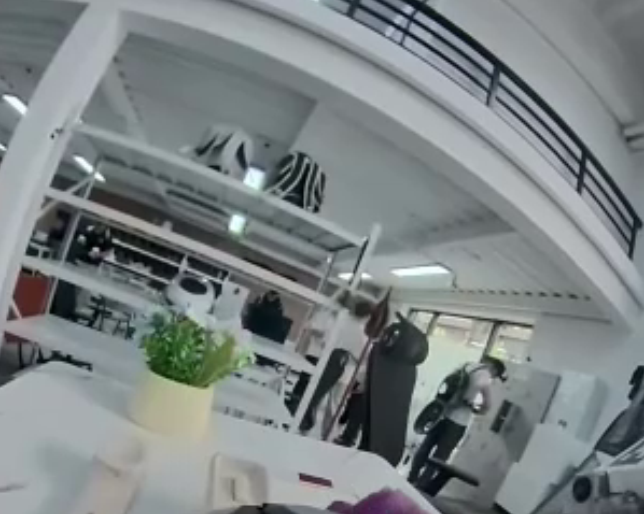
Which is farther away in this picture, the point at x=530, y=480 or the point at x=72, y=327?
The point at x=530, y=480.
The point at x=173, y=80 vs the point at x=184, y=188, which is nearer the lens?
The point at x=184, y=188.
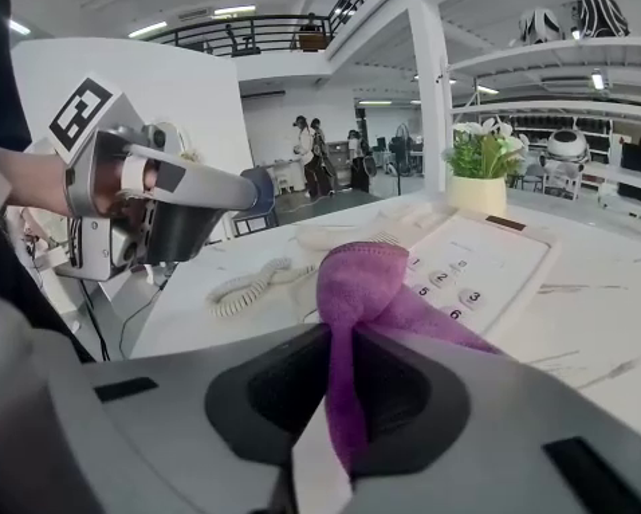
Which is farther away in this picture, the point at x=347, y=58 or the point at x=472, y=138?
The point at x=347, y=58.
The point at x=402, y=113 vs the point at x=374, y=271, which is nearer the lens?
The point at x=374, y=271.
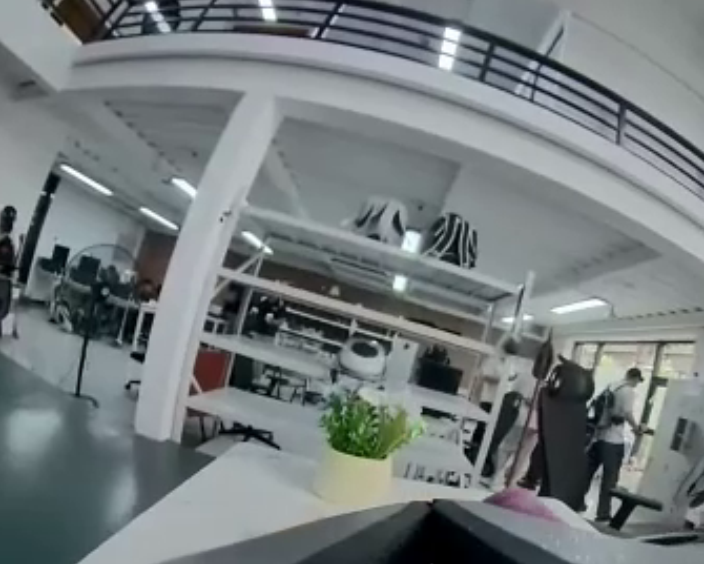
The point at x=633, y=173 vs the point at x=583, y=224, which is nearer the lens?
The point at x=633, y=173.
